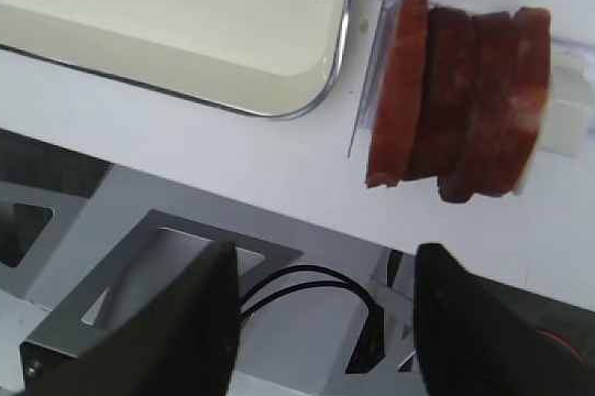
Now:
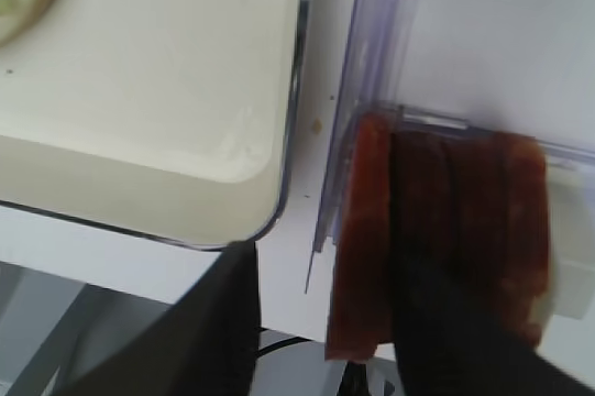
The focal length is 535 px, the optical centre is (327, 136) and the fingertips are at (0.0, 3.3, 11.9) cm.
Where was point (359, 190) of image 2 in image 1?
[403, 27]
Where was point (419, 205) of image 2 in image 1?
[450, 45]
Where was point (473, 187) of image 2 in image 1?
[492, 33]
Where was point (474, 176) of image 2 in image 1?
[494, 26]
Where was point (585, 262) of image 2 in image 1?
[578, 102]
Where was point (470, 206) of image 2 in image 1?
[489, 45]
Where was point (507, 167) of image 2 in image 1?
[520, 21]
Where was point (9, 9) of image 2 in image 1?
out of view
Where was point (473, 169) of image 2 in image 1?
[493, 23]
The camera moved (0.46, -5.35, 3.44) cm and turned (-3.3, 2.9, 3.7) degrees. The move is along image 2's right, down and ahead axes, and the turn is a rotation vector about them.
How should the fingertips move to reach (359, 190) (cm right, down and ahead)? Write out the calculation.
Match in image 1: (403, 27)
Lens distortion: small
Without the rotation = (403, 27) rotated by (3.3, -2.9, -3.7) degrees = (368, -9)
Disparity in y = -9 − 190 = -199 px
Pixels from centre = -9 − 136 = -145 px
Depth = (focal length × move down − pixels from centre × move ahead) / disparity = (535 × (-5.35) − (-145) × 3.44) / (-199) = (-2862.25 − (-498.8)) / (-199) = -2363.45 / (-199) = 11.9 cm
Right of the camera = (x − centre x) × depth / focal length = (359 − 327) × 11.9 / 535 = 0.7 cm
Down from the camera = (y − centre y) × depth / focal length = (190 − 136) × 11.9 / 535 = 1.2 cm
Offset = (right, down, depth) − fingertips = (0.7, 1.2, 11.9) − (0.0, 3.3, 11.9) = (0.7, -2.1, 0.0) cm
Between the fingers? no
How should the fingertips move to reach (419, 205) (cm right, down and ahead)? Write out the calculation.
Match in image 1: (450, 45)
Lens distortion: small
Without the rotation = (450, 45) rotated by (3.3, -2.9, -3.7) degrees = (416, 7)
Disparity in y = 7 − 205 = -198 px
Pixels from centre = 7 − 136 = -129 px
Depth = (focal length × move down − pixels from centre × move ahead) / disparity = (535 × (-5.35) − (-129) × 3.44) / (-198) = (-2862.25 − (-443.76)) / (-198) = -2418.49 / (-198) = 12.2 cm
Right of the camera = (x − centre x) × depth / focal length = (419 − 327) × 12.2 / 535 = 2.1 cm
Down from the camera = (y − centre y) × depth / focal length = (205 − 136) × 12.2 / 535 = 1.6 cm
Offset = (right, down, depth) − fingertips = (2.1, 1.6, 12.2) − (0.0, 3.3, 11.9) = (2.1, -1.7, 0.3) cm
Between the fingers? maybe
